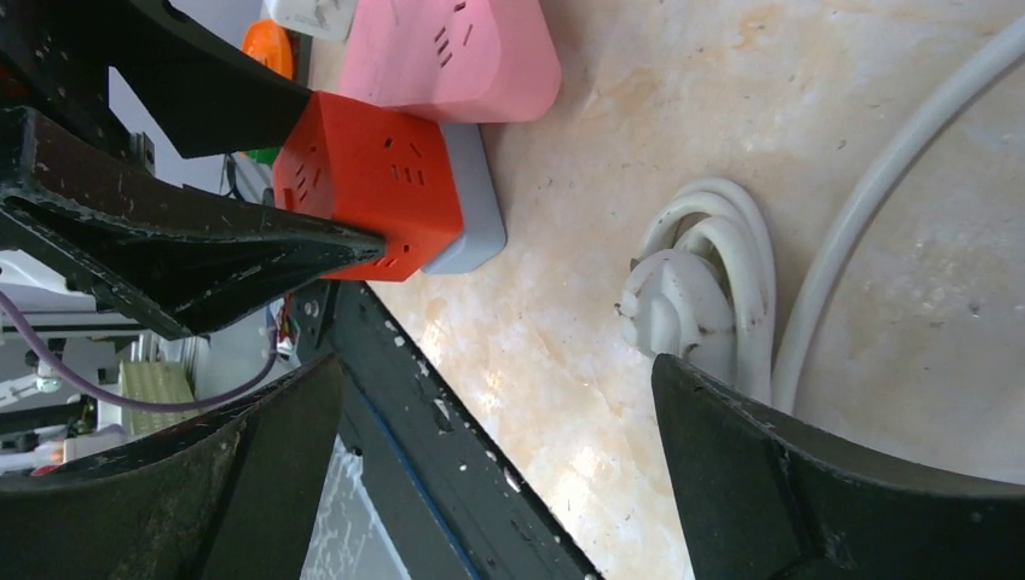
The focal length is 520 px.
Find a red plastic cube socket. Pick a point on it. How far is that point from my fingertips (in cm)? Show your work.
Where the fingertips would meet: at (498, 365), depth ≈ 14.9 cm
Red plastic cube socket: at (360, 166), depth ≈ 20.3 cm
Ahead = object depth - fingertip depth = 20.3 - 14.9 = 5.4 cm
Right of the fingertips ≈ -5.5 cm
Down from the fingertips ≈ -7.0 cm
Total distance = √(ahead² + right² + down²) = √(5.4² + (-5.5)² + (-7.0)²) = 10.4 cm
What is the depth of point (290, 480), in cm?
11.1
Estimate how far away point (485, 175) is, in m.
0.260
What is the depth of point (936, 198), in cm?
13.3
